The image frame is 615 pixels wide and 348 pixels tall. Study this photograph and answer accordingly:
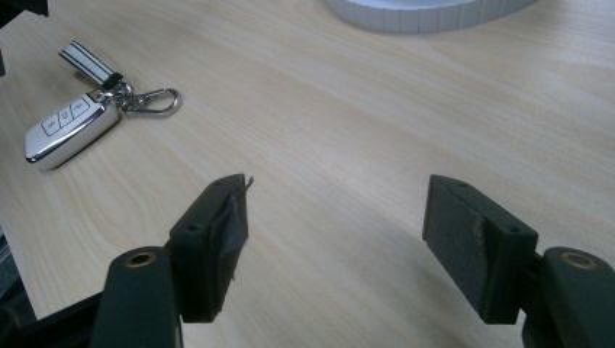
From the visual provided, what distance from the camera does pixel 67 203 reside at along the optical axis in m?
0.20

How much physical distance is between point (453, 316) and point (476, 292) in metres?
0.05

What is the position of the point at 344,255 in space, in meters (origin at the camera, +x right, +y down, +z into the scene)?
(0.016, 0.035, 0.135)

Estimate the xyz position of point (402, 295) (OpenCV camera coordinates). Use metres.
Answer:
(0.037, 0.047, 0.122)

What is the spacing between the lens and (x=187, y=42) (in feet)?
0.81

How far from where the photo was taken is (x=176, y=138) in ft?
0.66

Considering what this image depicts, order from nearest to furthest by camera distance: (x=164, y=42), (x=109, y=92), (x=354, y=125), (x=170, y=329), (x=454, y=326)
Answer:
(x=170, y=329), (x=454, y=326), (x=354, y=125), (x=109, y=92), (x=164, y=42)

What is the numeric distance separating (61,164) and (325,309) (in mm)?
216

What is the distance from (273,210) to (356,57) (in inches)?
4.09

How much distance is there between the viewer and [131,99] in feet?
0.72

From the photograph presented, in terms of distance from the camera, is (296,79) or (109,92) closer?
(296,79)

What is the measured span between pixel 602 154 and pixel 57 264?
0.902 feet

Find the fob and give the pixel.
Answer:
[68, 131]

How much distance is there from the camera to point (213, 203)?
0.08 meters

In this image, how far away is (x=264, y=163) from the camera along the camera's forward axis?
0.17m

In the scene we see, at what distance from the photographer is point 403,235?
0.13 meters

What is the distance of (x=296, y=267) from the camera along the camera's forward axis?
0.14m

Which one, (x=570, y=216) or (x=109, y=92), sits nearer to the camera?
(x=570, y=216)
